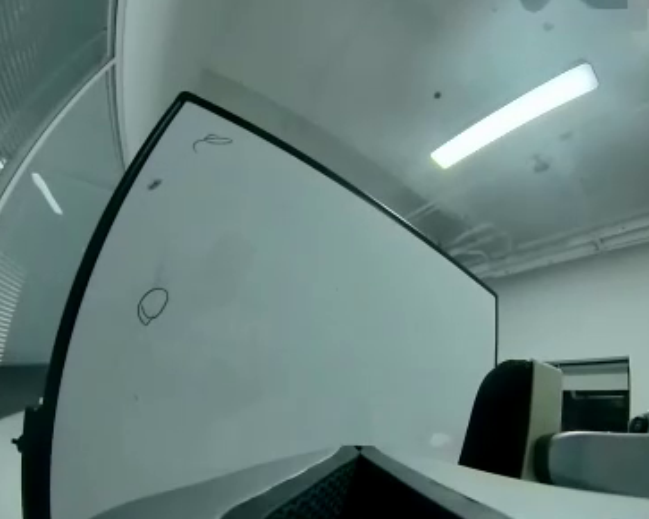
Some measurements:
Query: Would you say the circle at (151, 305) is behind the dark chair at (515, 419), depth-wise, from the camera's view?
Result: yes
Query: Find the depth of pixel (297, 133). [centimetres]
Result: Roughly 276.6 centimetres.
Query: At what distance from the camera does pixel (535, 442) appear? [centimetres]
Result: Close to 7.8 centimetres.
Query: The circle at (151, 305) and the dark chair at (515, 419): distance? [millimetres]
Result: They're about 432 millimetres apart.
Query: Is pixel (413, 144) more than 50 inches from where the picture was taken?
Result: yes
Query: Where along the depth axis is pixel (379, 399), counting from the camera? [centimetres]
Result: It's 52.2 centimetres away.
